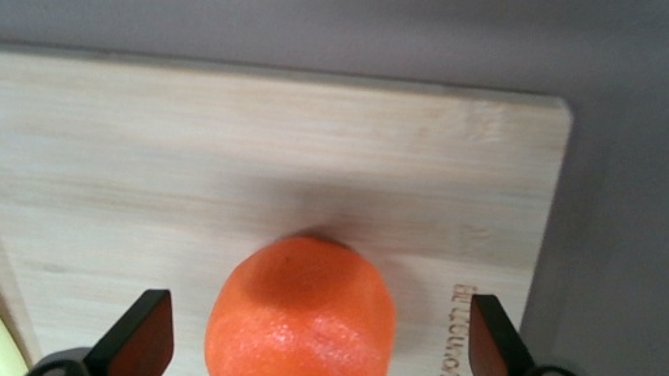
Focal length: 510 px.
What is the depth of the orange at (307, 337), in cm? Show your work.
True span ≈ 6.9 cm
Endpoints: (211, 313), (390, 358)
Apparent span = √((390 − 211)² + (358 − 313)²) = 185 px
Depth = focal length × true span ÷ apparent span = 510 × 6.9 ÷ 185 = 19.0 cm
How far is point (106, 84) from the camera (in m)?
0.203
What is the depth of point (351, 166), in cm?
20.4
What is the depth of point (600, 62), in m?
0.190
